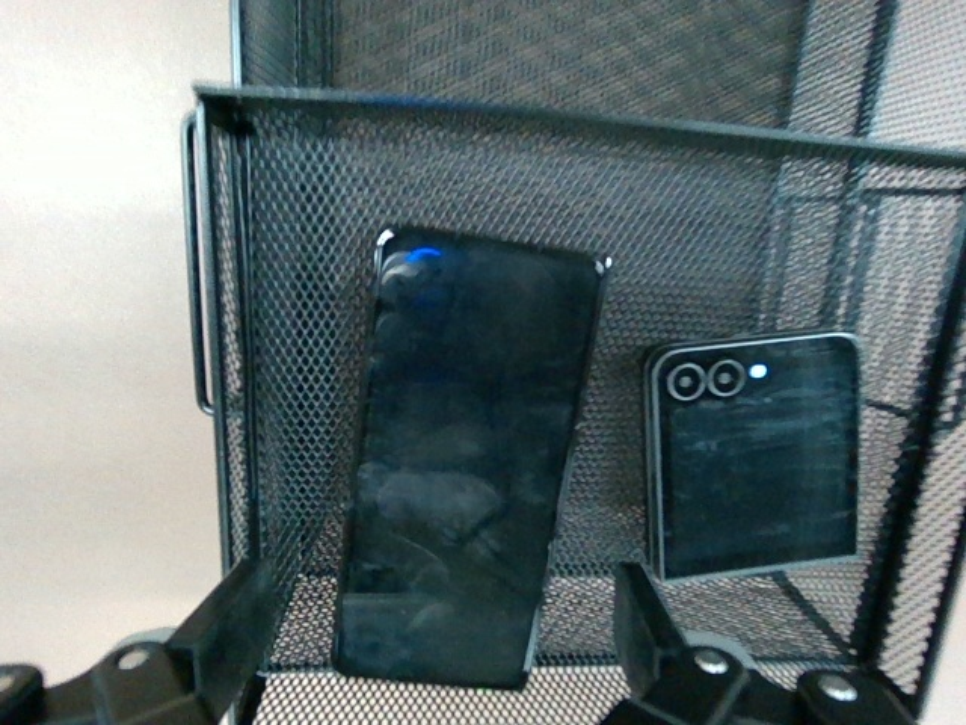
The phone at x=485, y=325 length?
roughly 155 mm
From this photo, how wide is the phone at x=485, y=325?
roughly 67 mm
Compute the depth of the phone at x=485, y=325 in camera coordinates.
roughly 181 mm
